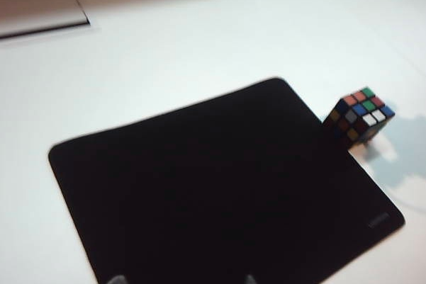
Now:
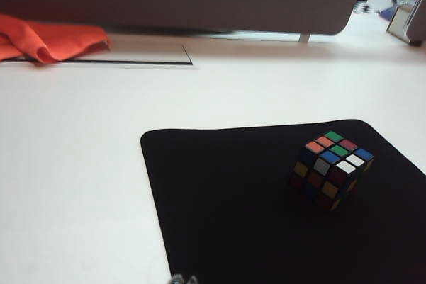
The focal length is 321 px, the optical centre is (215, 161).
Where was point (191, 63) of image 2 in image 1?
[87, 22]
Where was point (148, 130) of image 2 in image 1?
[56, 144]
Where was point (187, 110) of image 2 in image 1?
[95, 101]
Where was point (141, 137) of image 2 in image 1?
[49, 153]
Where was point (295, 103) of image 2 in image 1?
[211, 66]
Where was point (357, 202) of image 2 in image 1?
[271, 185]
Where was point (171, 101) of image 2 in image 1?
[74, 90]
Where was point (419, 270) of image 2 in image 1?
[319, 245]
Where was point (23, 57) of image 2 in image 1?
out of view
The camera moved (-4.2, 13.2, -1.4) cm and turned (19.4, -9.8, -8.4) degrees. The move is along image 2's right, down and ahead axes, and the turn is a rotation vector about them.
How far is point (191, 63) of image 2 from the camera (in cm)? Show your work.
Match in image 1: (87, 22)
Lens distortion: small
With the camera's turn undone = (87, 22) rotated by (-19.4, 9.8, 8.4) degrees = (166, 131)
Parallax in y = 131 - 63 = 68 px
Pixels from centre = 131 - 161 = -30 px
Depth = (focal length × move down - pixels from centre × move ahead) / parallax = (321 × 13.2 - (-30) × (-1.4)) / 68 = (4237.2 - 42) / 68 = 4195.2 / 68 = 61.7 cm
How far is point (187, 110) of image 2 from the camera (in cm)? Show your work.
Match in image 1: (95, 101)
Lens distortion: small
With the camera's turn undone = (95, 101) rotated by (-19.4, 9.8, 8.4) degrees = (157, 199)
Parallax in y = 199 - 110 = 89 px
Pixels from centre = 199 - 161 = 38 px
Depth = (focal length × move down - pixels from centre × move ahead) / parallax = (321 × 13.2 - 38 × (-1.4)) / 89 = (4237.2 - (-53.2)) / 89 = 4290.4 / 89 = 48.2 cm
